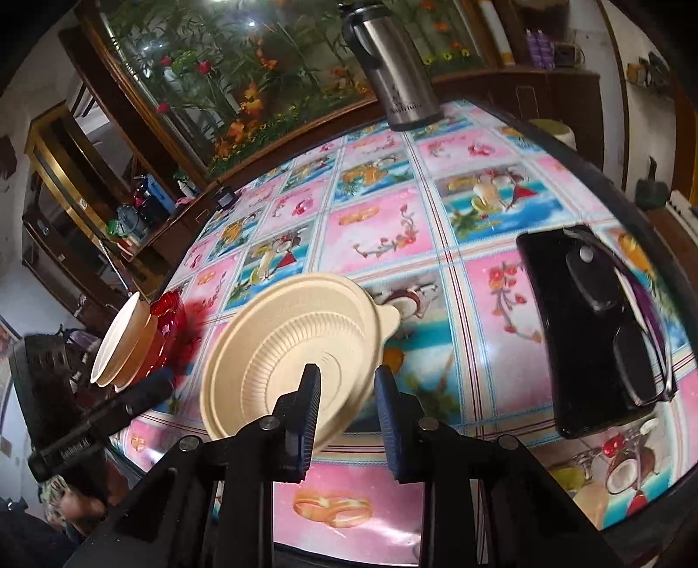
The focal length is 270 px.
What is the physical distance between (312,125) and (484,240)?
50.37 inches

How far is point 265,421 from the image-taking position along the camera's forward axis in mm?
82

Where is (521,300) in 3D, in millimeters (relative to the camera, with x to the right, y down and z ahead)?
(127, -1, 163)

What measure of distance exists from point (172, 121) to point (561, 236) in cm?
187.2

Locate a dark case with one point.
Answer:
(588, 328)

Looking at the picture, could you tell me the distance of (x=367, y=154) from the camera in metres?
0.459

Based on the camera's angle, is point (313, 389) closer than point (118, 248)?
Yes

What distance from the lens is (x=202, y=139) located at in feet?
4.137

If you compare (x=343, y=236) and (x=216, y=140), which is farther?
(x=216, y=140)

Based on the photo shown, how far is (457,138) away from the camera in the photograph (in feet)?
1.175

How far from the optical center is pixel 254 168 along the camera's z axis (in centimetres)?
132.5

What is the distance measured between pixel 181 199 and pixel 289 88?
98.6 cm

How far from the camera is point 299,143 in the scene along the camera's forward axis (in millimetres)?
1215

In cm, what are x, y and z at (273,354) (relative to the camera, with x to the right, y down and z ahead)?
(-6.1, 4.5, 22.1)

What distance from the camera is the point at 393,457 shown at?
0.073m

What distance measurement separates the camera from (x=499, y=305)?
17.0 cm

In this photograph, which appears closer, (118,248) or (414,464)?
(414,464)

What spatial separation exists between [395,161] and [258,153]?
47.02 inches
